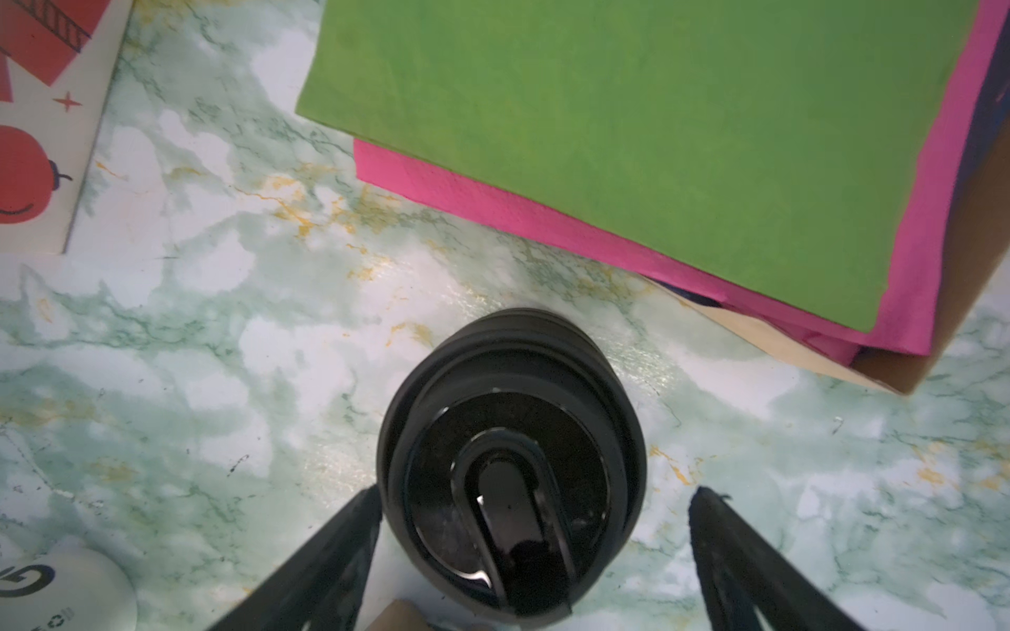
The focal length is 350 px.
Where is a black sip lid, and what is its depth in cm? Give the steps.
Pixel: (513, 448)
Opposite edges: (407, 377), (619, 547)
Apparent span = √((619 - 407)² + (547 - 377)²) = 272 px
Real span ≈ 8.3 cm
Depth = focal length × real span / apparent span = 350 × 8.3 / 272 = 10.7 cm
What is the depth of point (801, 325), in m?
0.12
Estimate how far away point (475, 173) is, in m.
0.10
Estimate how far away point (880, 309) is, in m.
0.12
